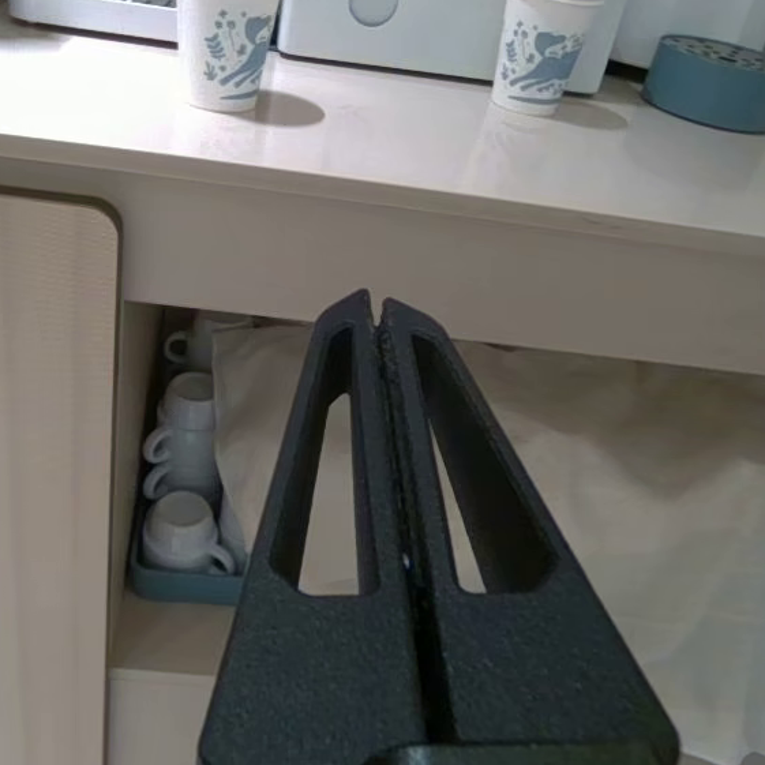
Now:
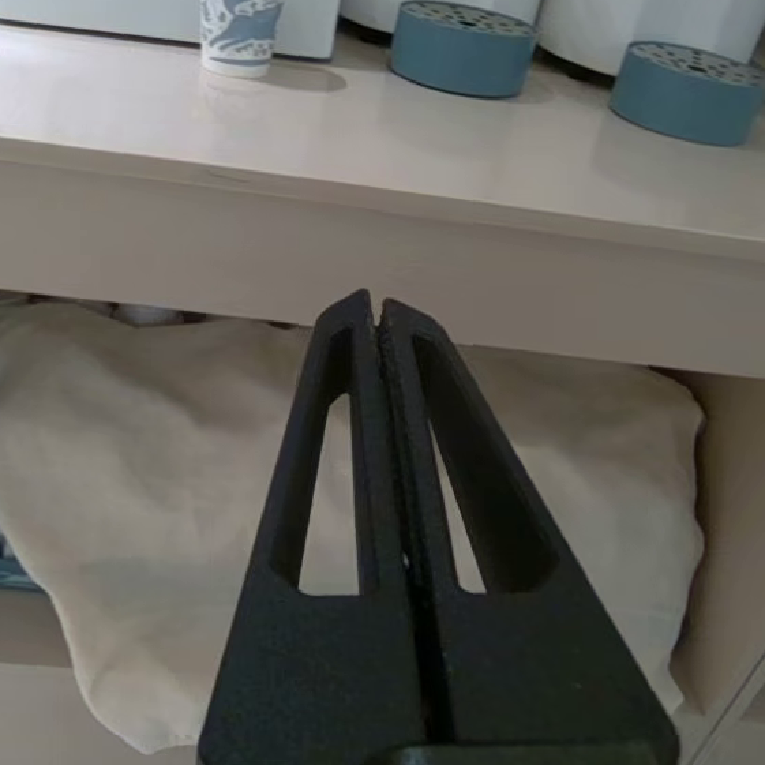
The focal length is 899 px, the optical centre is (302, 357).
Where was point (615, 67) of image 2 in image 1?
out of view
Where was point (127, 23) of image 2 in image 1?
[410, 59]
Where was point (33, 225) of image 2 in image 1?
[402, 266]
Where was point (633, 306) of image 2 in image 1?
out of view
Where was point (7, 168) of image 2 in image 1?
[392, 213]
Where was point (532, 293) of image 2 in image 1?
out of view
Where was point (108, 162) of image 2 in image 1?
[490, 208]
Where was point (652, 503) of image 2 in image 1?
out of view
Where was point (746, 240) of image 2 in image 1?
out of view
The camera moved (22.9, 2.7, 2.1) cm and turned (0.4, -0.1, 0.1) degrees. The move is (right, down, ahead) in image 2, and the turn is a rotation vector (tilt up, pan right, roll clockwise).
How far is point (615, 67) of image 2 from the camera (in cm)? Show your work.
Same point in image 1: out of view, so can't triangulate
Estimated depth ~ 80.9 cm
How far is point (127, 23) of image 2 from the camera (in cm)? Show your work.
Same point in image 1: (410, 59)
Lens distortion: small
Without the rotation = (410, 59) rotated by (-0.4, 0.1, -0.1) degrees = (411, 66)
Shift in x = 411 - 127 = 284 px
Pixels from centre = 411 - 302 = 109 px
Depth = (focal length * move right - pixels from centre * move ahead) / shift = (899 * 22.9 - 109 * 2.1) / 284 = (20587.1 - 228.9) / 284 = 20358.2 / 284 = 71.7 cm
